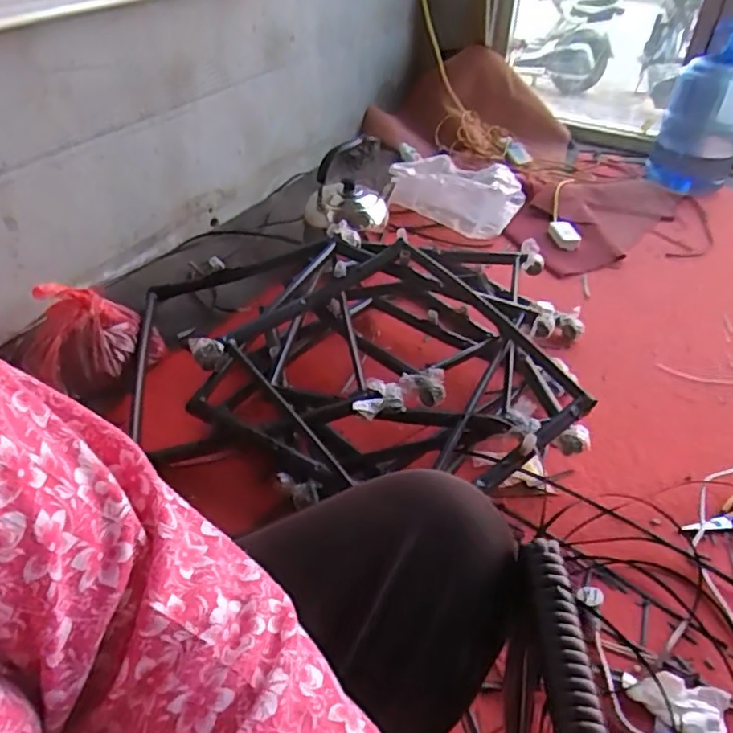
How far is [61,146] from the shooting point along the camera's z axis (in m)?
1.268

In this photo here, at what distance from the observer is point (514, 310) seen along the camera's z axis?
1138 mm

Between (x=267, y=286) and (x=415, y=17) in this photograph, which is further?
(x=415, y=17)

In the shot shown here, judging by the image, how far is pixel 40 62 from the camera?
1168mm

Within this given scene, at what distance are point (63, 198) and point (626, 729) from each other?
137.5 centimetres

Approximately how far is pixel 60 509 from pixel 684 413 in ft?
4.006

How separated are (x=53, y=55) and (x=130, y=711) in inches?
50.11

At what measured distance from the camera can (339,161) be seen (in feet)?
6.981

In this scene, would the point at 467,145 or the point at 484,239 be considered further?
the point at 467,145

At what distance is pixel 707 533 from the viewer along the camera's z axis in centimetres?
99.0

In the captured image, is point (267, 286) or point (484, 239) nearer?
point (267, 286)

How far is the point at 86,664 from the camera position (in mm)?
254

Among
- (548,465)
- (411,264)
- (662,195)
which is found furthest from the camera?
(662,195)

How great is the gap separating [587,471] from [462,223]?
94.0 cm

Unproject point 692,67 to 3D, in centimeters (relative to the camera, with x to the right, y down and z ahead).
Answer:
(100.7, -92.5, 191.3)

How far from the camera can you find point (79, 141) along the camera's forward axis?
4.260 feet

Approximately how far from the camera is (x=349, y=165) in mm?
2153

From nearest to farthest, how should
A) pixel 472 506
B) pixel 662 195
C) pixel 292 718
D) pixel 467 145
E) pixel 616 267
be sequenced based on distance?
pixel 292 718 < pixel 472 506 < pixel 616 267 < pixel 662 195 < pixel 467 145

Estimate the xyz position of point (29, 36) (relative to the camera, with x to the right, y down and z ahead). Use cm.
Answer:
(-61.5, -60.2, 112.9)

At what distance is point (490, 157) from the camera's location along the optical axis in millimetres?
2130

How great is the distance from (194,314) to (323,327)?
1.097 ft

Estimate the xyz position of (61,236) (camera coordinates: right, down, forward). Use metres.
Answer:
(-0.658, -0.280, 1.335)

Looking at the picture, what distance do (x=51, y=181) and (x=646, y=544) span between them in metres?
1.317
